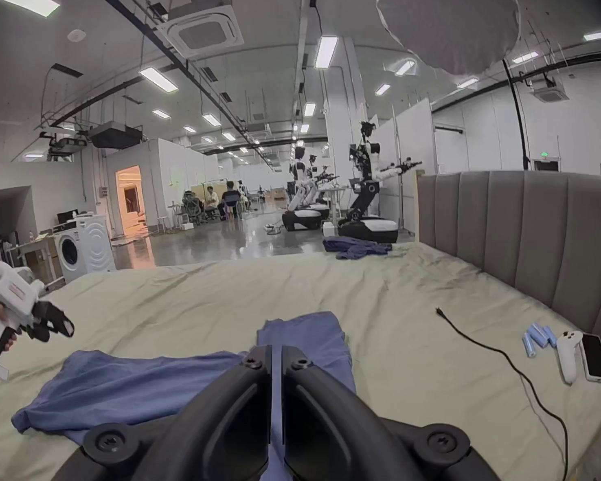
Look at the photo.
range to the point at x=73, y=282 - 34.1 inches
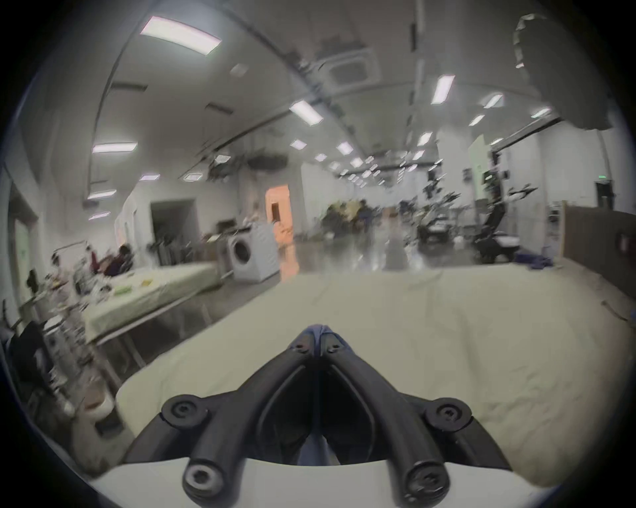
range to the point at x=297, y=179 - 278.5 inches
